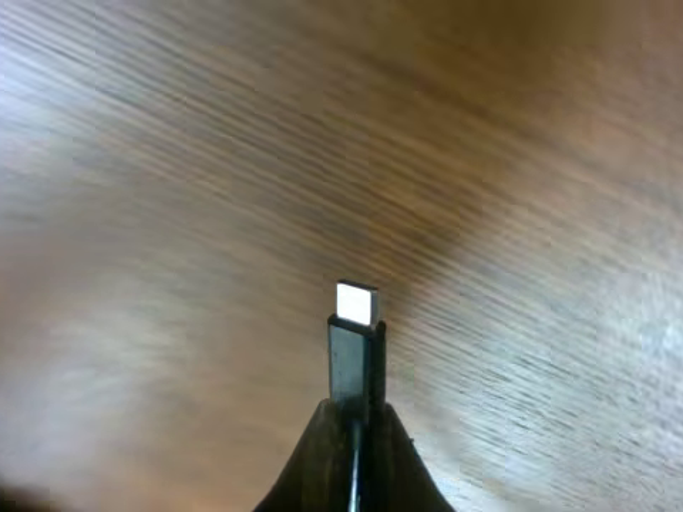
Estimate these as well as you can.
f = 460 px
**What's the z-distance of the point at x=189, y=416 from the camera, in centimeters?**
~14.6 centimeters

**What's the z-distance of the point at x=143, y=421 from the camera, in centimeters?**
~15.6 centimeters

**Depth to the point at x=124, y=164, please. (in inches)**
~4.0 inches

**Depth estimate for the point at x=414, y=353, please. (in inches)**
~4.1 inches

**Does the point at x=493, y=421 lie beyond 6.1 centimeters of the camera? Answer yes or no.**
yes

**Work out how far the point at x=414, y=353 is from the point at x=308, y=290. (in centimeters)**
~2.8 centimeters

